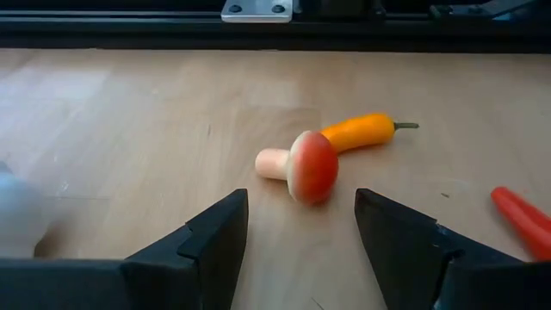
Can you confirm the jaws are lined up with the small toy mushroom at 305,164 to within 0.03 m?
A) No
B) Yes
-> B)
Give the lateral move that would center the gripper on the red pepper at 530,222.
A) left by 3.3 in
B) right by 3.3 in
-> B)
